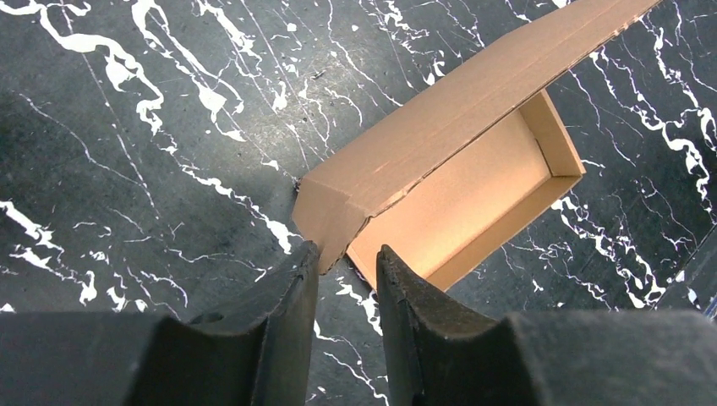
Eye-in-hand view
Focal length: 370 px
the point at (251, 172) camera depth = 27.1 cm
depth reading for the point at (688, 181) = 38.2 cm
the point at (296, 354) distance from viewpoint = 8.5 cm
